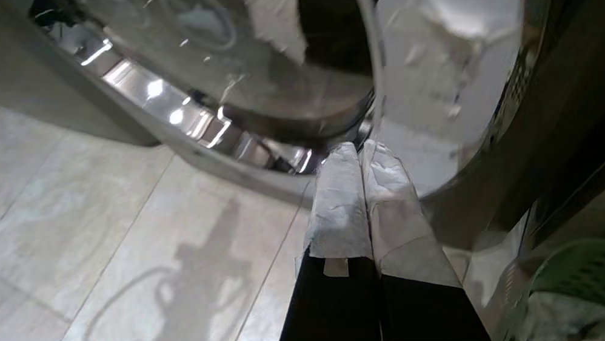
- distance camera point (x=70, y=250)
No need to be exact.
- ~92 centimetres
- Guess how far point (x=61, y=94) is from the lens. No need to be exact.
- ~83 centimetres
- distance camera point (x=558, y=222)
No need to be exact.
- ~43 centimetres
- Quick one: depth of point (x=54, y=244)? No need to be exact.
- ~94 centimetres
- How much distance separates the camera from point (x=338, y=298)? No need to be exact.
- ~8 centimetres
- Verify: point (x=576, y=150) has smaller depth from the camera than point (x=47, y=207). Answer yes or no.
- Yes
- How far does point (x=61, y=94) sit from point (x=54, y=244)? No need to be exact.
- ~35 centimetres
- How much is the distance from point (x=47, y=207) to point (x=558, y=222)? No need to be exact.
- ~107 centimetres
